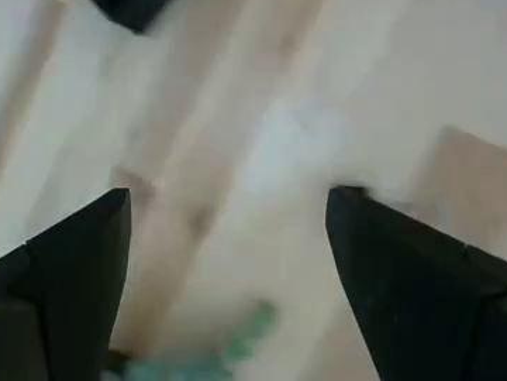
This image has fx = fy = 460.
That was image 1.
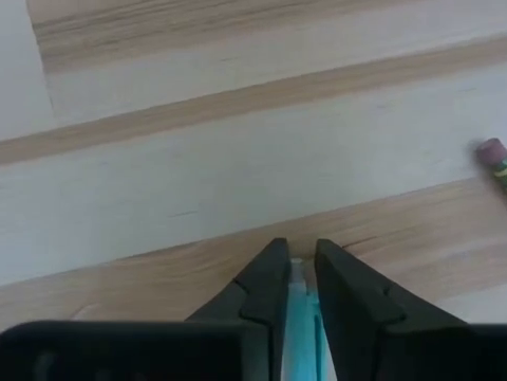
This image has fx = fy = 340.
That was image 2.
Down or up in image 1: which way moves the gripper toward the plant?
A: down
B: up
A: down
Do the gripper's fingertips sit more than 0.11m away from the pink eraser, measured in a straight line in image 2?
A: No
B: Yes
A: No
